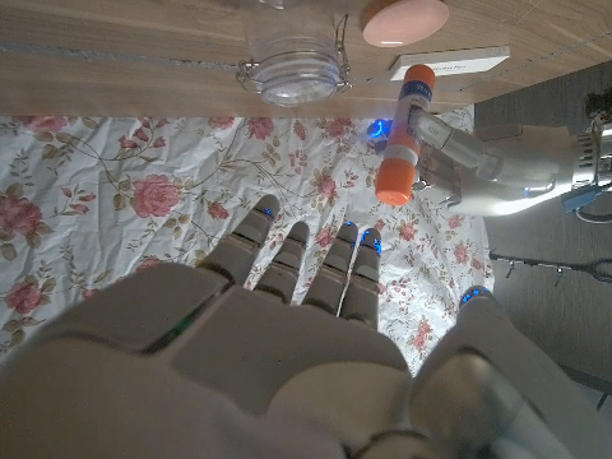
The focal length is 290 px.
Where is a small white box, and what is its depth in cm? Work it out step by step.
Location: (463, 61)
Endpoints: (391, 68), (507, 57)
Size in pixels = √((507 − 391)² + (68 − 57)²) = 117 px
True size ≈ 19.5 cm
Depth = focal length × true size / size in pixels = 290 × 19.5 / 117 = 48.3 cm
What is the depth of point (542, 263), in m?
1.873
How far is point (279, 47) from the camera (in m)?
0.219
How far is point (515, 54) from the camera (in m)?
0.501
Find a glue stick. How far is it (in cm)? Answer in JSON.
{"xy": [400, 154], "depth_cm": 21.2}
